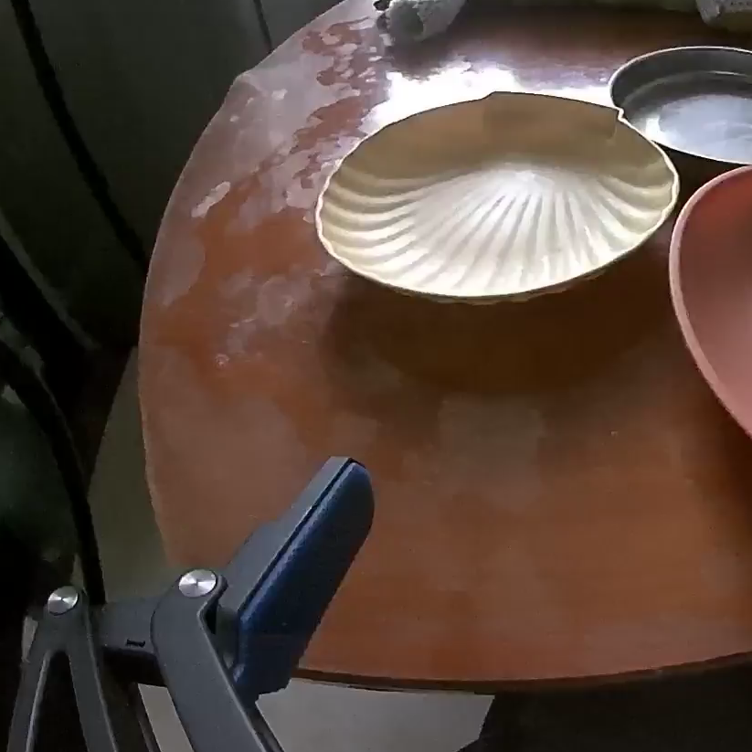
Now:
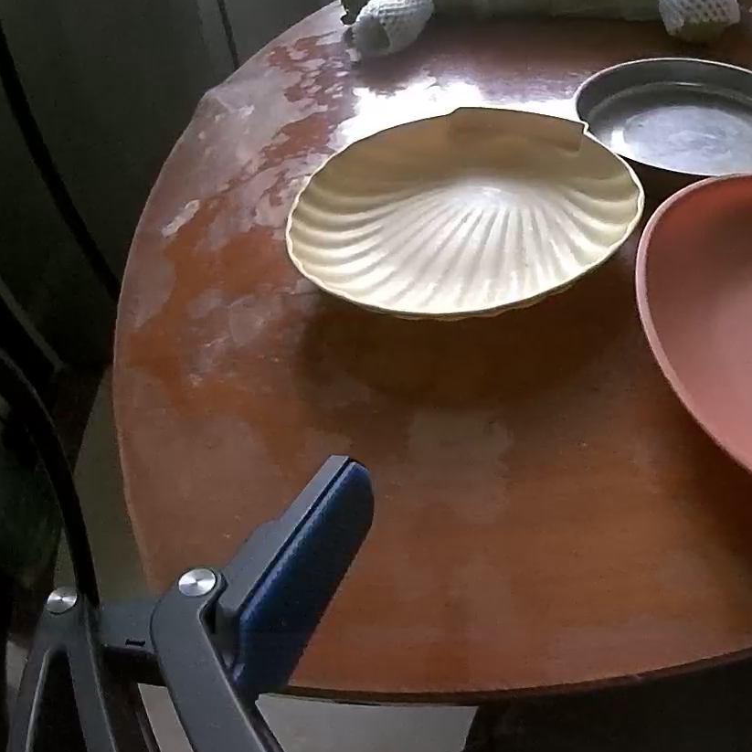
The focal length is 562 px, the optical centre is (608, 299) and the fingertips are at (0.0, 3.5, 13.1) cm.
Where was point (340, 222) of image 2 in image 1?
[372, 205]
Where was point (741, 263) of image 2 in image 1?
out of view
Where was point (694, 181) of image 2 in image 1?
[730, 169]
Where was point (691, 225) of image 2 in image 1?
[726, 213]
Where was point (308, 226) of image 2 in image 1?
[339, 208]
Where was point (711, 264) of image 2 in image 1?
[747, 254]
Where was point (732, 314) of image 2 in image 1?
out of view
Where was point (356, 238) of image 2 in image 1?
[388, 221]
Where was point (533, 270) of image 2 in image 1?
[565, 256]
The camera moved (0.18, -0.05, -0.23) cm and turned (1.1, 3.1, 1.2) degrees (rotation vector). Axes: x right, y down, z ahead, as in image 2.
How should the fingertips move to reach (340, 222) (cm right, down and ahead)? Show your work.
In image 1: (372, 205)
Lens distortion: too large to triangulate
Depth ≈ 23.2 cm
Right of the camera ≈ -12.1 cm
Down from the camera ≈ -3.5 cm
Offset = (right, down, depth) − fingertips = (-12.1, -3.5, 23.2) − (0.0, 3.5, 13.1) = (-12.1, -7.0, 10.1) cm
If I closed now, would that point be between the fingertips? no
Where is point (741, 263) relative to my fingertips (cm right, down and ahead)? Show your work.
In image 1: out of view, so can't triangulate
Depth ≈ 22.6 cm
Right of the camera ≈ 5.5 cm
Down from the camera ≈ -1.5 cm
Offset = (right, down, depth) − fingertips = (5.5, -1.5, 22.6) − (0.0, 3.5, 13.1) = (5.5, -5.0, 9.5) cm
If I closed now, would that point be between the fingertips? no
